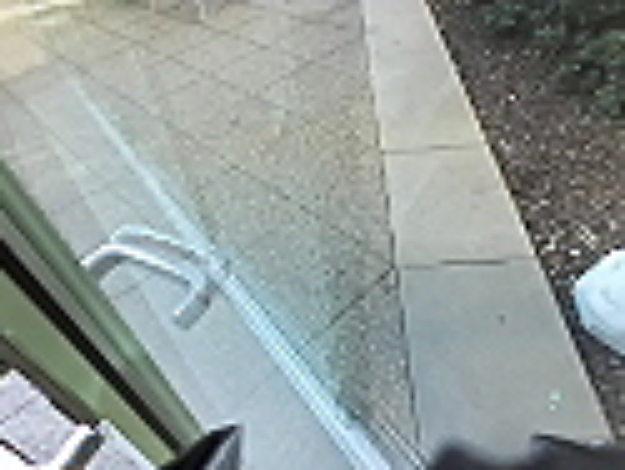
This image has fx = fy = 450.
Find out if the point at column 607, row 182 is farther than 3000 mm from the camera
no
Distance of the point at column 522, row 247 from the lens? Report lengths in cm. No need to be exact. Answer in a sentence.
The point at column 522, row 247 sits 151 cm from the camera.
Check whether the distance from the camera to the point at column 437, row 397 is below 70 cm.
no
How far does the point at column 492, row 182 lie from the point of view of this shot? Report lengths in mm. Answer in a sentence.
Measured from the camera, the point at column 492, row 182 is 1720 mm away.
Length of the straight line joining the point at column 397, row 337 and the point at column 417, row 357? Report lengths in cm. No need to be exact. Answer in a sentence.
Measured in 3D, the distance from the point at column 397, row 337 to the point at column 417, row 357 is 8 cm.
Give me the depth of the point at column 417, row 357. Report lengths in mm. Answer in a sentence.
Relative to the camera, the point at column 417, row 357 sits at a depth of 1252 mm.
